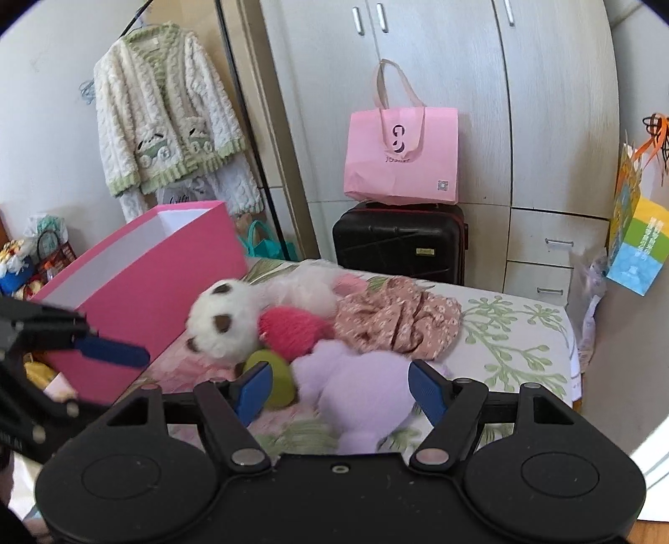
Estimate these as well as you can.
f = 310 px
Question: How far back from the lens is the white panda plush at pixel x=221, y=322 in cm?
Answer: 25.0cm from the camera.

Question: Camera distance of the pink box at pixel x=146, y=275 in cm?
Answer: I'd say 28.6cm.

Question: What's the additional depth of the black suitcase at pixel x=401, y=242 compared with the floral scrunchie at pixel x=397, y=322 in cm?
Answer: 53.8cm.

